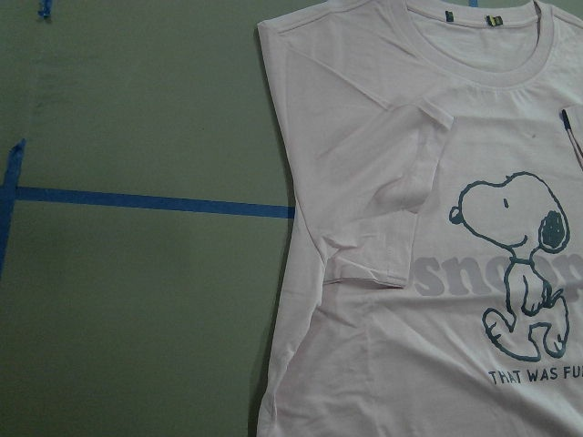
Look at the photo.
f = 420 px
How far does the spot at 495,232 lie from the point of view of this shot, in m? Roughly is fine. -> 0.38 m
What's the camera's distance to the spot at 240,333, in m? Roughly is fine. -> 0.32 m
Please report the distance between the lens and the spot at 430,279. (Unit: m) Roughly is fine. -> 0.36 m
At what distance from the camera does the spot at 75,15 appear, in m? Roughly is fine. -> 0.35 m
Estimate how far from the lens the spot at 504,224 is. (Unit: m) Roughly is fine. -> 0.39 m
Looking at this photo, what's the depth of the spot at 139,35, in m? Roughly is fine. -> 0.36 m
